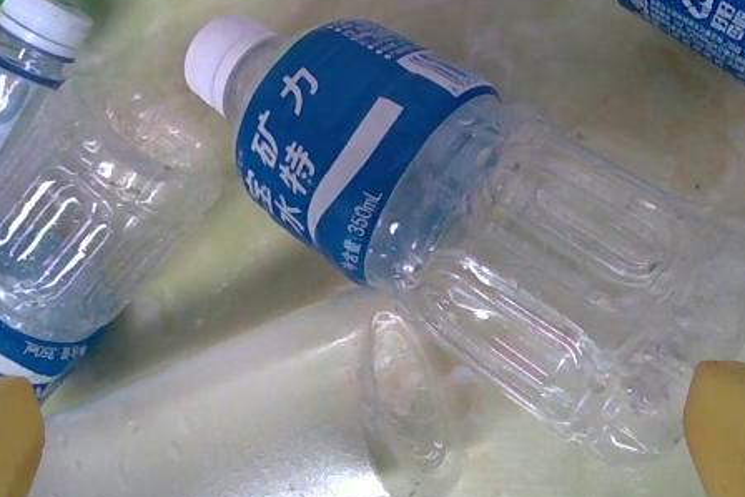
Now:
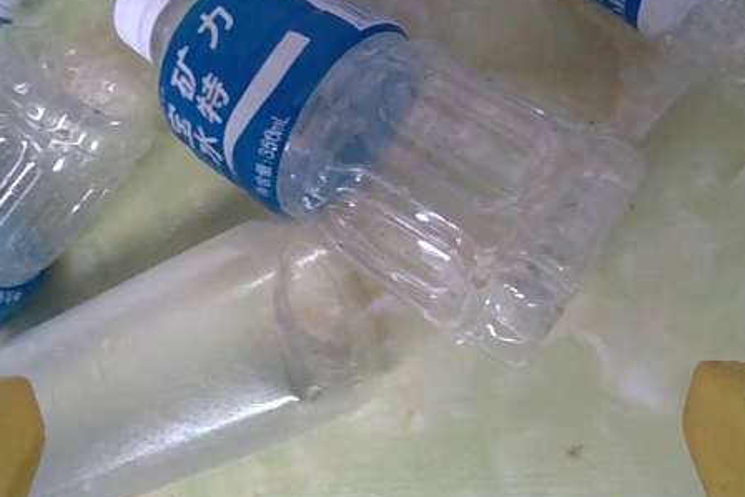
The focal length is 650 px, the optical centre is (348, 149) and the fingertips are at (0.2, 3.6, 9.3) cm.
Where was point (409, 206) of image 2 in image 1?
[519, 299]
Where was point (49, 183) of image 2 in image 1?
[118, 242]
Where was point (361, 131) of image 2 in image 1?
[464, 213]
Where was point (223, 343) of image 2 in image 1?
[305, 427]
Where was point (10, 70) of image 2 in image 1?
[80, 126]
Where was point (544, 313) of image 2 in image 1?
[671, 422]
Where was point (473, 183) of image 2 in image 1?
[589, 275]
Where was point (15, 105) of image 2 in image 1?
[86, 163]
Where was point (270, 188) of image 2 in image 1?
[357, 263]
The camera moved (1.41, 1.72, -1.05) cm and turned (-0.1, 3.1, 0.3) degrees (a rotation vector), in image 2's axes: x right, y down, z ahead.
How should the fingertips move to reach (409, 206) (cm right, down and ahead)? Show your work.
Match in image 1: (519, 299)
Lens distortion: small
Without the rotation = (519, 299) rotated by (0.1, -3.1, -0.3) degrees = (483, 295)
Disparity in y = 295 - 206 = 89 px
Pixels from centre = 295 - 149 = 146 px
Depth = (focal length · move down - pixels from centre · move ahead) / disparity = (650 · 1.72 - 146 · (-1.05)) / 89 = (1118 - (-153.3)) / 89 = 1271.3 / 89 = 14.3 cm
Right of the camera = (x - centre x) · depth / focal length = (409 - 348) · 14.3 / 650 = 1.3 cm
Down from the camera = (y - centre y) · depth / focal length = (206 - 149) · 14.3 / 650 = 1.3 cm
Offset = (right, down, depth) - fingertips = (1.3, 1.3, 14.3) - (0.2, 3.6, 9.3) = (1.1, -2.3, 5.0) cm
Between the fingers? no
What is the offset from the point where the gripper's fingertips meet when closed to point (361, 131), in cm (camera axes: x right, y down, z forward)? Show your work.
Match in image 1: (464, 213)
Lens distortion: small
Without the rotation = (464, 213) rotated by (0.1, -3.1, -0.3) degrees = (428, 211)
Disparity in y = 211 - 131 = 80 px
Pixels from centre = 211 - 149 = 62 px
Depth = (focal length · move down - pixels from centre · move ahead) / disparity = (650 · 1.72 - 62 · (-1.05)) / 80 = (1118 - (-65.1)) / 80 = 1183.1 / 80 = 14.8 cm
Right of the camera = (x - centre x) · depth / focal length = (361 - 348) · 14.8 / 650 = 0.3 cm
Down from the camera = (y - centre y) · depth / focal length = (131 - 149) · 14.8 / 650 = -0.4 cm
Offset = (right, down, depth) - fingertips = (0.3, -0.4, 14.8) - (0.2, 3.6, 9.3) = (0.1, -4.0, 5.5) cm
Between the fingers? no
